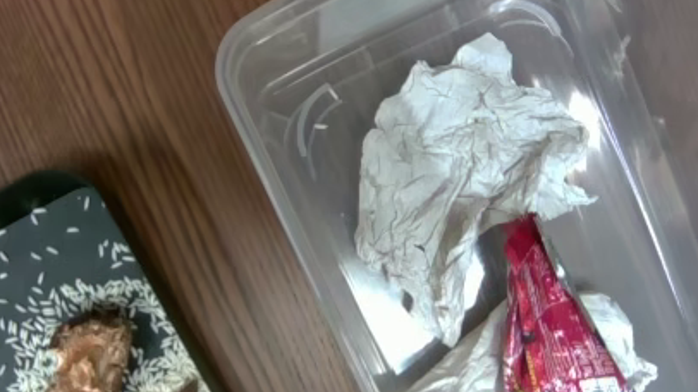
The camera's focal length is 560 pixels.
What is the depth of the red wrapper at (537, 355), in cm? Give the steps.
Real size ≈ 4.8 cm
Edge pixels: (503, 364), (600, 341)
Size in the image = √((600 - 503)² + (364 - 341)²) = 100 px
Depth = focal length × real size / size in the image = 560 × 4.8 / 100 = 26.9 cm
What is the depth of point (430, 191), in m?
0.28
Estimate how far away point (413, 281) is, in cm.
28.6
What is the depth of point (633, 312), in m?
0.31
